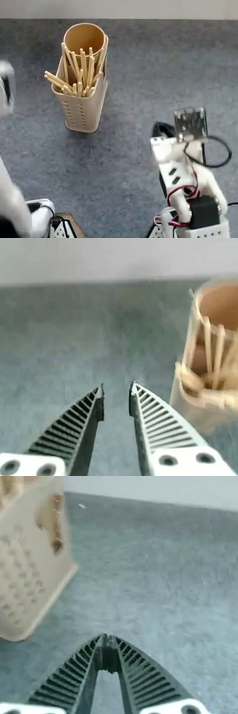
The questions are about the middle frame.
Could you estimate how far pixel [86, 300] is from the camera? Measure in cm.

Roughly 50.9 centimetres from the viewpoint.

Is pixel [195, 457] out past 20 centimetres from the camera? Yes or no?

No.

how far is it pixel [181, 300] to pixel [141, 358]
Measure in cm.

The distance is about 16.4 centimetres.

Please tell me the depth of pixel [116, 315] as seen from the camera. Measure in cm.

Close to 47.6 centimetres.

